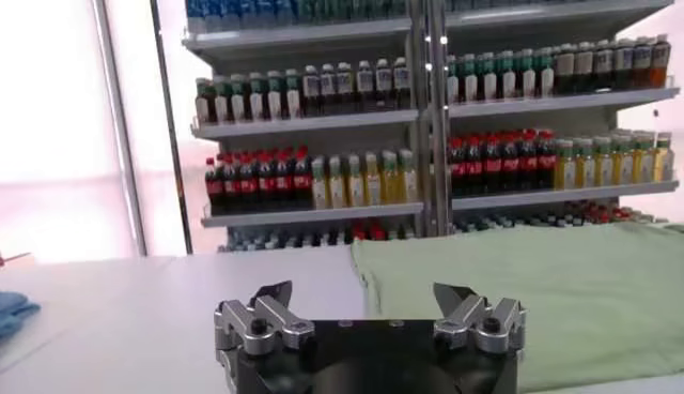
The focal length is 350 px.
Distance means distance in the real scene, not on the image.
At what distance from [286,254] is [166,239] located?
66.81 inches

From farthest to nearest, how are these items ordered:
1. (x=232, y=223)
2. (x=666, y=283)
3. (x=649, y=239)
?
(x=232, y=223)
(x=649, y=239)
(x=666, y=283)

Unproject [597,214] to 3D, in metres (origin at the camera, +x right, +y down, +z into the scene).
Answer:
(1.054, 0.050, 1.439)

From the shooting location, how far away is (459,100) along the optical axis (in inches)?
54.00

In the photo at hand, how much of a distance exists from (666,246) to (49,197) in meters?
2.699

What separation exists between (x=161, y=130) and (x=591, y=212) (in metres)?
2.164

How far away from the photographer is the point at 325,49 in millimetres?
1506

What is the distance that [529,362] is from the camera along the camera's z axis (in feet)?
1.070

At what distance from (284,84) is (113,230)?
1.481 meters

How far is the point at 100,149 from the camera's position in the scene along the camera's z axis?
199.4 centimetres

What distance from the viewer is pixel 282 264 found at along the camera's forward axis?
0.628 meters

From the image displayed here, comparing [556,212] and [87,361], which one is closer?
[87,361]

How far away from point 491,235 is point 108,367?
64.0 cm

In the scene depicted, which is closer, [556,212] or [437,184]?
[437,184]

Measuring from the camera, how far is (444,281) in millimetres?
517

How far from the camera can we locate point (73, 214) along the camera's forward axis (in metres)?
2.071

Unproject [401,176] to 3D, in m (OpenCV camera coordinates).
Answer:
(0.233, -0.104, 1.390)

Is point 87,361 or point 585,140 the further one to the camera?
point 585,140

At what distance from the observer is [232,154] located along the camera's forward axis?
5.069 ft

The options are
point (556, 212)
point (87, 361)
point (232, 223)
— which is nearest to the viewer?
point (87, 361)

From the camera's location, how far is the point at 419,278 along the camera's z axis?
53.2 cm

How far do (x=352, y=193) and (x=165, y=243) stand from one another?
1331mm

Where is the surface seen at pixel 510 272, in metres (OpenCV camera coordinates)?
(0.253, 0.105, 0.527)
